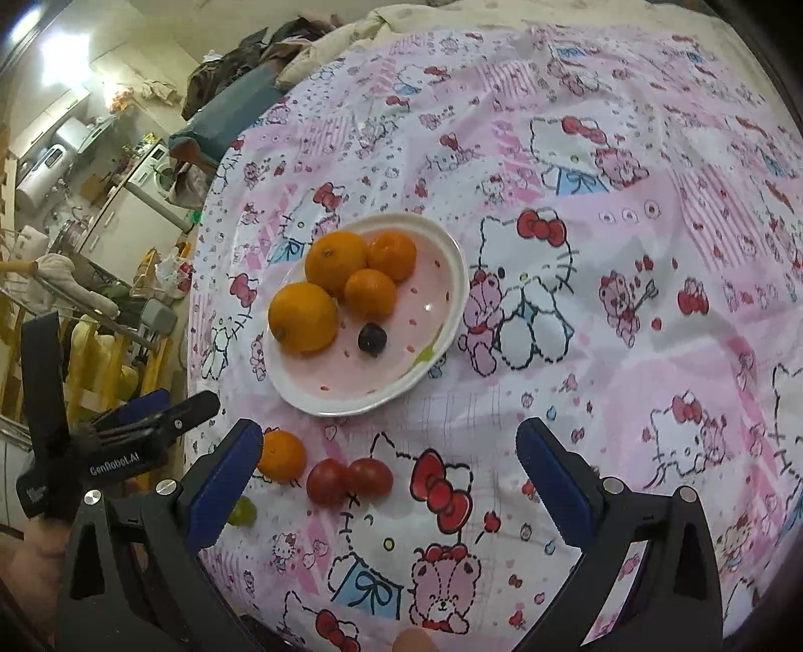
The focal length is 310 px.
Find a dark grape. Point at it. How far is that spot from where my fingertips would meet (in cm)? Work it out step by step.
Where the fingertips would meet: pixel (392, 419), depth ≈ 12.9 cm
Dark grape: pixel (373, 340), depth ≈ 24.2 cm
Forward = object depth - fingertip depth = 24.2 - 12.9 = 11.3 cm
Right of the fingertips ≈ -1.4 cm
Down from the fingertips ≈ -3.2 cm
Distance = √(forward² + right² + down²) = √(11.3² + (-1.4)² + (-3.2)²) = 11.8 cm
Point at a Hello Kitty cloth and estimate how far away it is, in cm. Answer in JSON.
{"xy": [628, 251], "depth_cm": 17.0}
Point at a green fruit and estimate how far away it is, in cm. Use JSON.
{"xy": [242, 512], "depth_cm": 21.6}
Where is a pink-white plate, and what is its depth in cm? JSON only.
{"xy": [447, 311], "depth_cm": 22.5}
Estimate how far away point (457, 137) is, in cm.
30.1
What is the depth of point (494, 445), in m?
0.176
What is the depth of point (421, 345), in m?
0.232
